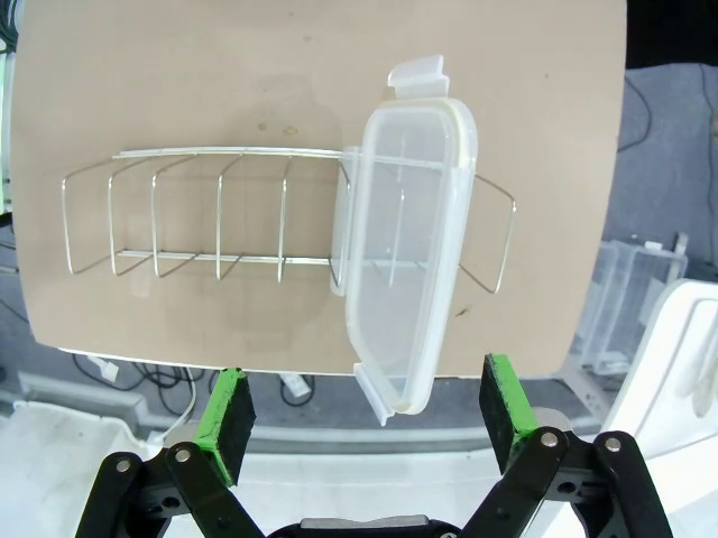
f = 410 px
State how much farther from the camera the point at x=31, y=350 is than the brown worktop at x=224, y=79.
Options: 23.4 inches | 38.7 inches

38.7 inches

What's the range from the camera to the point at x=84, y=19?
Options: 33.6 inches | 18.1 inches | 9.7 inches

9.7 inches

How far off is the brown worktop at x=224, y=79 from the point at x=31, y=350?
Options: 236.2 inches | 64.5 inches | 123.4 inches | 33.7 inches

64.5 inches

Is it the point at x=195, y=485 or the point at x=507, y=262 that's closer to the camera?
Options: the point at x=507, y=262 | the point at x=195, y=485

the point at x=195, y=485

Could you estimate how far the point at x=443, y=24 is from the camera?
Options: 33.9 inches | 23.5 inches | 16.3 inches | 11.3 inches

11.3 inches

